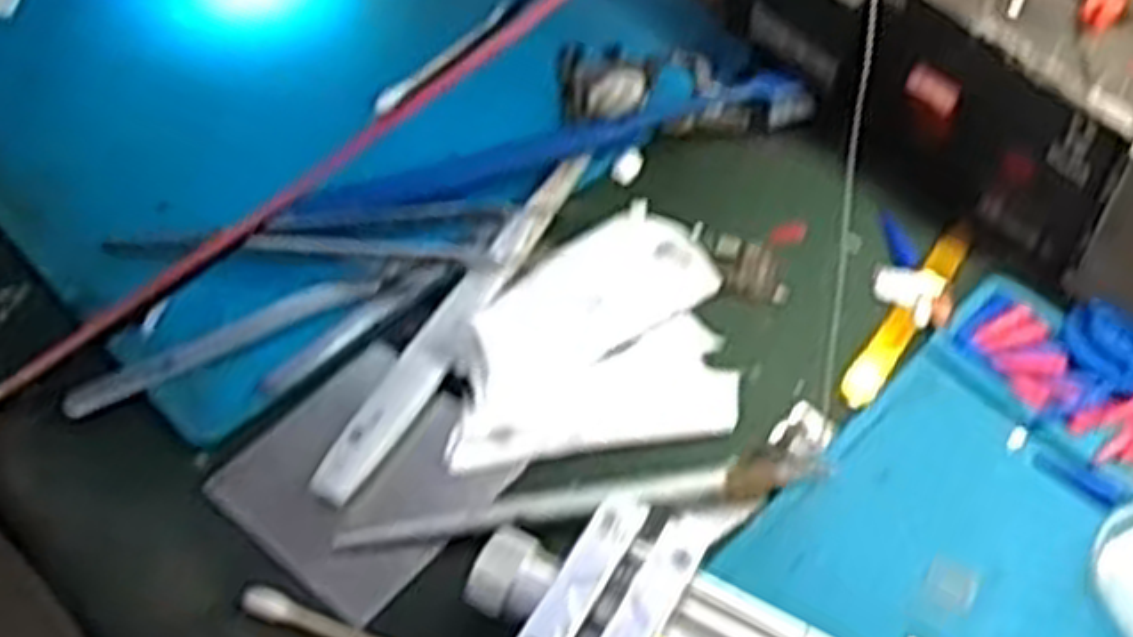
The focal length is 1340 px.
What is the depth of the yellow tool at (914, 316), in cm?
45.4
